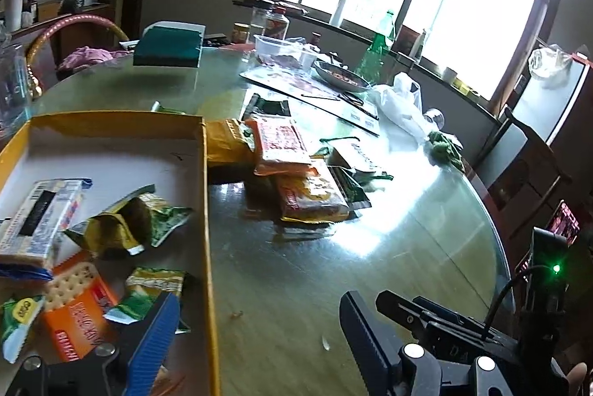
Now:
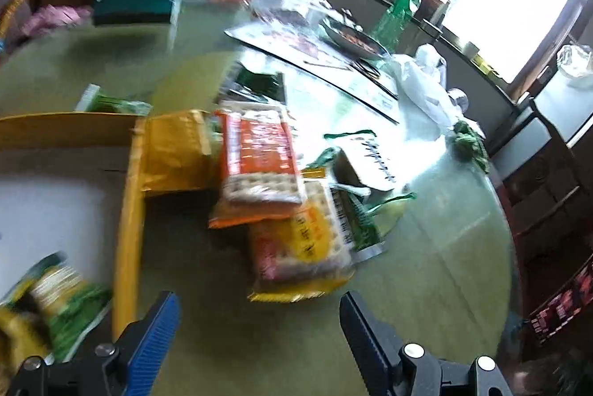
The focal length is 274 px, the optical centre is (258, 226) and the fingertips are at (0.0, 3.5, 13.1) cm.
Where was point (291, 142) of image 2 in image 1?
[300, 135]
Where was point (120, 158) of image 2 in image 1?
[184, 145]
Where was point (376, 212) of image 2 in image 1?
[362, 183]
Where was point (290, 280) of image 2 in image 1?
[306, 211]
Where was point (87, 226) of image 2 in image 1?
[162, 182]
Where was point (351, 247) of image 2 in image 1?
[346, 200]
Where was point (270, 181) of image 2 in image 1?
[290, 153]
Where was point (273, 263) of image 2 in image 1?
[294, 199]
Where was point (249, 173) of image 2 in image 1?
[276, 149]
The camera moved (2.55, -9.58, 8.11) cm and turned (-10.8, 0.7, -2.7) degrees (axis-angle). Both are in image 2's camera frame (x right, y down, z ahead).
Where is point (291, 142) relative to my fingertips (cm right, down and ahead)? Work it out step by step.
Match in image 1: (300, 135)
Lens distortion: small
Without the rotation = (300, 135) rotated by (10.8, -0.7, 2.7) degrees = (306, 76)
Parallax in y = 76 − 142 = -66 px
Pixels from centre = 76 − 226 = -150 px
Depth = (focal length × move down − pixels from centre × move ahead) ÷ parallax = (274 × (-9.58) − (-150) × 8.11) ÷ (-66) = (-2624.92 − (-1216.5)) ÷ (-66) = -1408.42 ÷ (-66) = 21.3 cm
Right of the camera ≈ 2.7 cm
Down from the camera ≈ -6.8 cm
Offset = (right, down, depth) − fingertips = (2.7, -6.8, 21.3) − (0.0, 3.5, 13.1) = (2.7, -10.3, 8.2) cm
Would the fingertips close on that exact spot? no
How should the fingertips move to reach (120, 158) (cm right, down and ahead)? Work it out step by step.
Match in image 1: (184, 145)
Lens distortion: large, but it mostly cancels out here
Without the rotation = (184, 145) rotated by (10.8, -0.7, 2.7) degrees = (180, 80)
Parallax in y = 80 − 158 = -78 px
Pixels from centre = 80 − 226 = -146 px
Depth = (focal length × move down − pixels from centre × move ahead) ÷ parallax = (274 × (-9.58) − (-146) × 8.11) ÷ (-78) = (-2624.92 − (-1184.06)) ÷ (-78) = -1440.86 ÷ (-78) = 18.5 cm
Right of the camera ≈ -10.4 cm
Down from the camera ≈ -5.2 cm
Offset = (right, down, depth) − fingertips = (-10.4, -5.2, 18.5) − (0.0, 3.5, 13.1) = (-10.4, -8.7, 5.4) cm
Would the fingertips close on that exact spot? no
